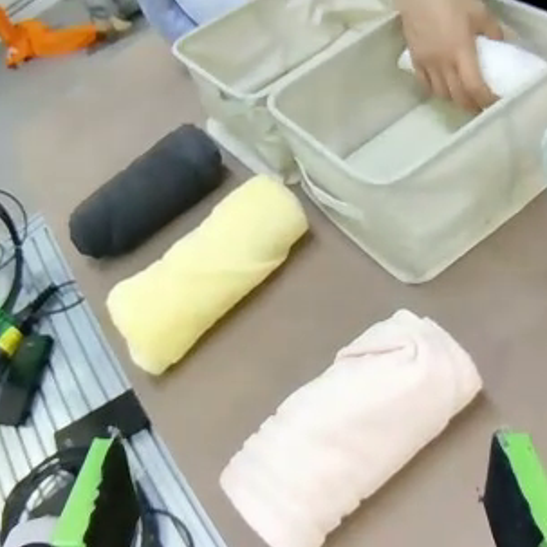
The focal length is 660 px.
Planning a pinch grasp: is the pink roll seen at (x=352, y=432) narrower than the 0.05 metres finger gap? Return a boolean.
False
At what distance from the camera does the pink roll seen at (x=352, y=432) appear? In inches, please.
18.6 inches
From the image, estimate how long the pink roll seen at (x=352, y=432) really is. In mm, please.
214 millimetres
